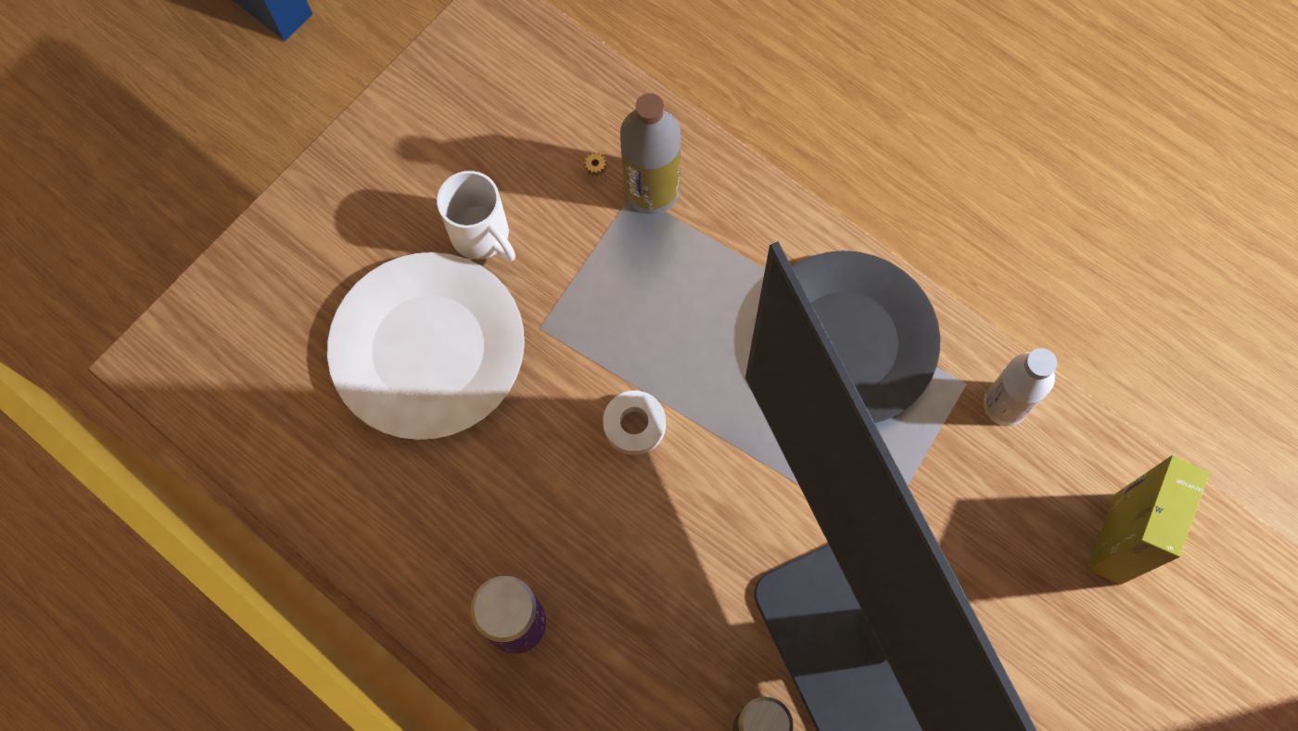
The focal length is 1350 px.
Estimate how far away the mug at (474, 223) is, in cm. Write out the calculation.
Actual size ≈ 10.1 cm
Endpoints: (460, 173), (484, 257)
Size in the image = √((484 - 460)² + (257 - 173)²) = 87 px
Depth = focal length · actual size / size in the image = 1350 · 10.1 / 87 = 156.7 cm
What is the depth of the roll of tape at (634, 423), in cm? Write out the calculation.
Actual size ≈ 7.3 cm
Endpoints: (634, 391), (634, 455)
Size in the image = 455 - 391 = 64 px
Depth = focal length · actual size / size in the image = 1350 · 7.3 / 64 = 154.0 cm
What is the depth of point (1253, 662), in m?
1.440
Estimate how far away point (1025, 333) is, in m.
2.257
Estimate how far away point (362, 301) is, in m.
1.564
